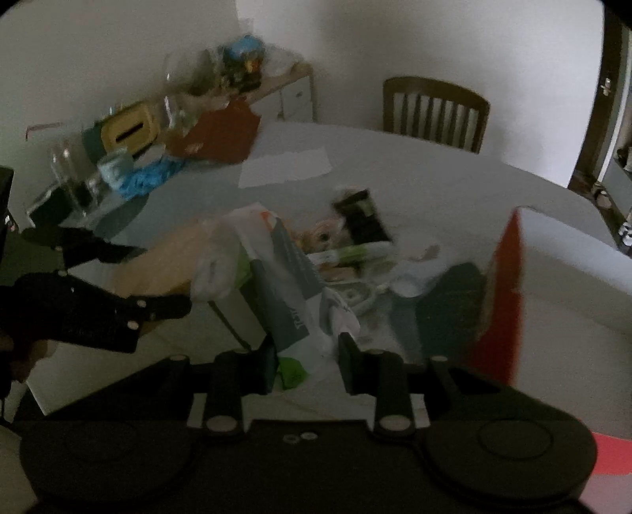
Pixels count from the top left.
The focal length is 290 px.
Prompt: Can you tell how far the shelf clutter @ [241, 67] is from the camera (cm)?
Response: 100.9 cm

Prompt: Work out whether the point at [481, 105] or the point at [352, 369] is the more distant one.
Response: the point at [481, 105]

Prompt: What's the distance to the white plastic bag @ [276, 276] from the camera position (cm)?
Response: 12.9 cm

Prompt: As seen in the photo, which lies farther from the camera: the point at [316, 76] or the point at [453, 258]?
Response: the point at [316, 76]

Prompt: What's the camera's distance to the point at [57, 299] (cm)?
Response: 13.7 cm

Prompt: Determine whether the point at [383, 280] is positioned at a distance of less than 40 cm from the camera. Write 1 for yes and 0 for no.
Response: 1

